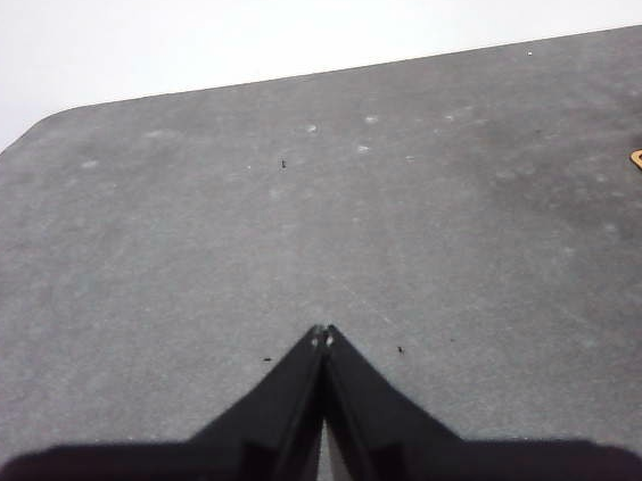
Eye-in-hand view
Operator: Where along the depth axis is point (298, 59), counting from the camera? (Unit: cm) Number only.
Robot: 69.3
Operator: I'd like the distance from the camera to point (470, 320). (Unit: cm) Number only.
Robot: 28.9
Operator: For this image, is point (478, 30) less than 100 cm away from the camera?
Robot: Yes.
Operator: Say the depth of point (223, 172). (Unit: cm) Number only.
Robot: 48.6
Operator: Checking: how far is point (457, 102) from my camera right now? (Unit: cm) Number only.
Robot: 54.6
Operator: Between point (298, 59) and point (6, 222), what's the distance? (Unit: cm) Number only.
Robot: 40.8
